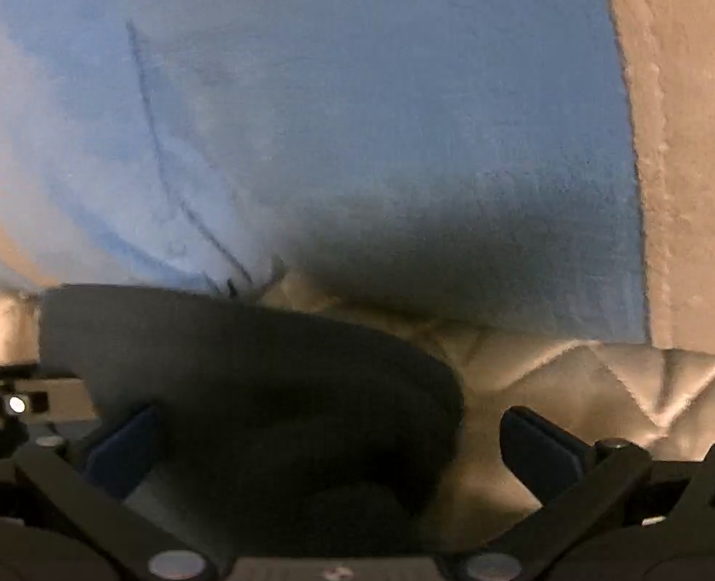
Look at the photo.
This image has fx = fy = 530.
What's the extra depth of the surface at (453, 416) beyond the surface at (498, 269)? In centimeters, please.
3.3 cm.

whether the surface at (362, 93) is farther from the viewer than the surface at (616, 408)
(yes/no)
No.

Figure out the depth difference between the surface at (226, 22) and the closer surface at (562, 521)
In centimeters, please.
6.4 cm.

